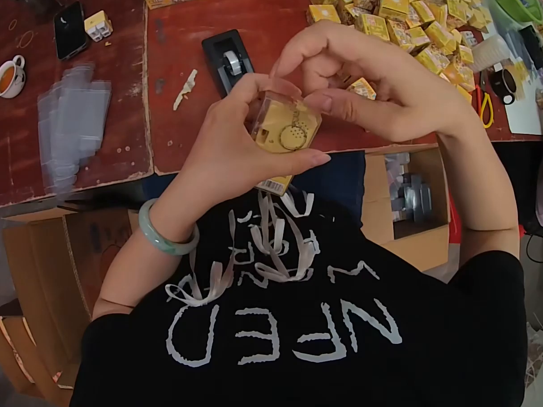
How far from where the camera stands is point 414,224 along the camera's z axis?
1.064 metres

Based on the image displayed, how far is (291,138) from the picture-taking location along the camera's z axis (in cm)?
23.4

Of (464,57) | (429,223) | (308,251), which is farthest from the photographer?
(429,223)

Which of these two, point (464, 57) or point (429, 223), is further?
point (429, 223)

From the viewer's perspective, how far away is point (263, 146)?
239 mm

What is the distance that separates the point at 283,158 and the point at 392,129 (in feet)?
0.313

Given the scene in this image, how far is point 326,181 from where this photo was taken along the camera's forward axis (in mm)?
512

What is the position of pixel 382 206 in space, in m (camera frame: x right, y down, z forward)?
(0.341, 0.010, 0.795)

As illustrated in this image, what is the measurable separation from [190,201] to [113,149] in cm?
27.2

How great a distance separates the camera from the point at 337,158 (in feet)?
1.710

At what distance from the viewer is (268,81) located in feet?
0.722

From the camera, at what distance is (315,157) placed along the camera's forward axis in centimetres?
23.3

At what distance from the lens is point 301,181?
1.724 feet

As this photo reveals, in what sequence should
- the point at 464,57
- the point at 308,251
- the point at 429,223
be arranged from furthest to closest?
the point at 429,223, the point at 464,57, the point at 308,251

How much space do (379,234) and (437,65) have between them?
544 mm

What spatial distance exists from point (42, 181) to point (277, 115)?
44.6cm

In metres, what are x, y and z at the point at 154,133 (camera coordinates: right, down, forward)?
(-0.191, -0.116, 0.412)

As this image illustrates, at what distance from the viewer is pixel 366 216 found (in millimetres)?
781

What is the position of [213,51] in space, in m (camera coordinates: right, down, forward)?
(-0.083, -0.227, 0.358)

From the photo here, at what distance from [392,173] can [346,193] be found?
590mm

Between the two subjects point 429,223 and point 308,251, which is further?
point 429,223

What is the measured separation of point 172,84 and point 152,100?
0.044 metres
